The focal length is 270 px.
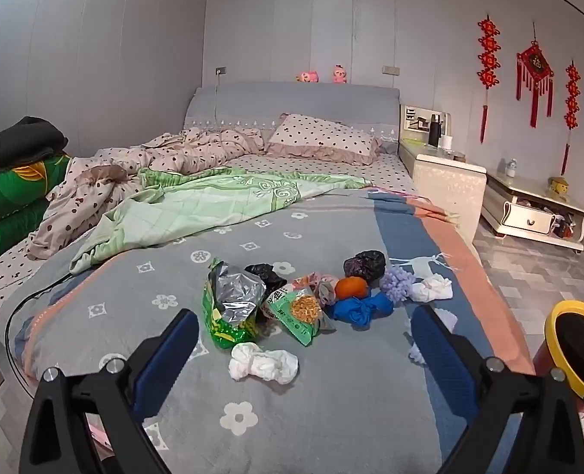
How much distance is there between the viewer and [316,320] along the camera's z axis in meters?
0.355

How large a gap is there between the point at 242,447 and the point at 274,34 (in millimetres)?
2866

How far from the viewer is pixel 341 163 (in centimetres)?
167.8

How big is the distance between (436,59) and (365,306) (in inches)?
99.06

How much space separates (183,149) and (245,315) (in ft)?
5.457

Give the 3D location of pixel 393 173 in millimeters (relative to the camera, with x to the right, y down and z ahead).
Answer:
(564, -359, 1378)

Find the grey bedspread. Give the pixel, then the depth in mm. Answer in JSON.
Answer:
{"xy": [304, 407], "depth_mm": 253}

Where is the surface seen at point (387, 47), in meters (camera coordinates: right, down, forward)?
(0.849, -1.731, 1.845)

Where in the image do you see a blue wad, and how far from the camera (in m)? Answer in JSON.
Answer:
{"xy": [362, 309], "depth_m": 0.380}

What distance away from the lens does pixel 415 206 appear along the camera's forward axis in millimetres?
762

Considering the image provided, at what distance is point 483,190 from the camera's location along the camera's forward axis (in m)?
1.180

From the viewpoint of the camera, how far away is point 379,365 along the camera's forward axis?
302 mm

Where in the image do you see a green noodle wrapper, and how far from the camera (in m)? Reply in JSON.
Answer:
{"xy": [299, 312], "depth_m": 0.372}

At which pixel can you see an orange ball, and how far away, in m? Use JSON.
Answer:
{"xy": [350, 287], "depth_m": 0.406}

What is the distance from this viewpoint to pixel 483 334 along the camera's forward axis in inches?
12.57

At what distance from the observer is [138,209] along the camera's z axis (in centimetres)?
63.7

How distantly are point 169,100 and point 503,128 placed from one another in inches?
126.91

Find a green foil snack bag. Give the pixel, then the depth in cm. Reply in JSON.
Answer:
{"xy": [230, 309], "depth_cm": 33.4}

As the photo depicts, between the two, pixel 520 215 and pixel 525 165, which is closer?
pixel 520 215

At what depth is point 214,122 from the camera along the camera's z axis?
7.220 feet

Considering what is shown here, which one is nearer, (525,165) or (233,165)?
(233,165)

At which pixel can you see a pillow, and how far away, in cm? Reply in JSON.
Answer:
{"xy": [325, 136], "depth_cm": 174.5}

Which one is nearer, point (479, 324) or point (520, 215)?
point (479, 324)
